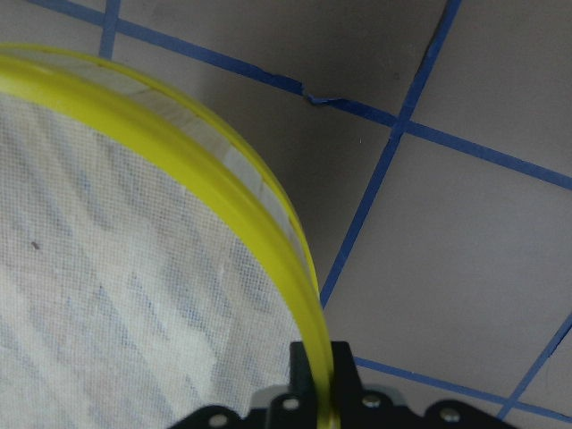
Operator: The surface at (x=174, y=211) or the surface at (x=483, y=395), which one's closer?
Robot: surface at (x=174, y=211)
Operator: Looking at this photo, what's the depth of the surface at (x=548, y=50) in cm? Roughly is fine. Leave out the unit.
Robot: 31
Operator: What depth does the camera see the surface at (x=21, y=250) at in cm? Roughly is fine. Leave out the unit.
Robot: 15
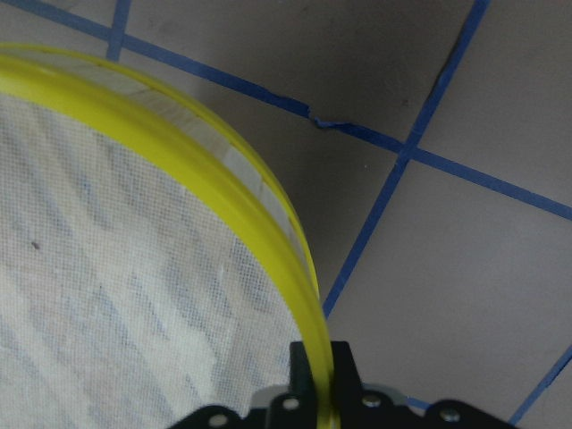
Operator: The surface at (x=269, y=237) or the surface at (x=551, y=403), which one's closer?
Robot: surface at (x=269, y=237)
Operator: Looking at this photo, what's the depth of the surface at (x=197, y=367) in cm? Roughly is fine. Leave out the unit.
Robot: 17
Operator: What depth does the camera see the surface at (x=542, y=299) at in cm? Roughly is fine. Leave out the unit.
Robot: 38
